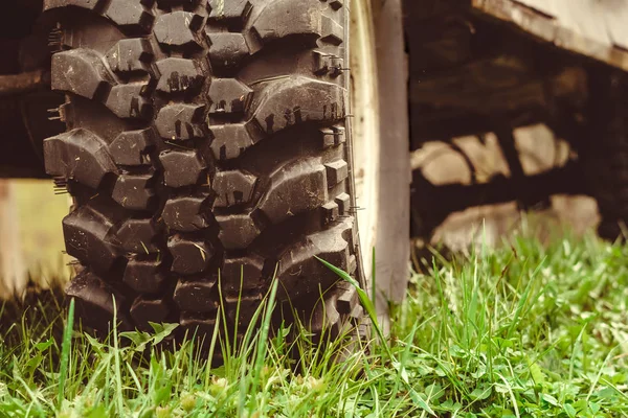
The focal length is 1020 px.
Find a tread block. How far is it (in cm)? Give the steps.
Position in the image: (297, 103)
Endpoints: (252, 108), (345, 97)
Size in the image = sqrt((345 - 252)^2 + (108 - 97)^2) = 94 px
Physical size ≈ 7.6 cm
Distance from the camera = focal length * physical size / size in the image = 1020 * 7.6 / 94 = 82.5 cm
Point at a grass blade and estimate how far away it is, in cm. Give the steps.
Position in the image: (65, 354)
Endpoints: (58, 410), (72, 298)
Size in the image = sqrt((72 - 58)^2 + (410 - 298)^2) = 113 px
Physical size ≈ 7.9 cm
Distance from the camera = focal length * physical size / size in the image = 1020 * 7.9 / 113 = 71.3 cm
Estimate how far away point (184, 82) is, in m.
0.828
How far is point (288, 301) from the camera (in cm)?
86.3
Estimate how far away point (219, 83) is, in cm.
82.3
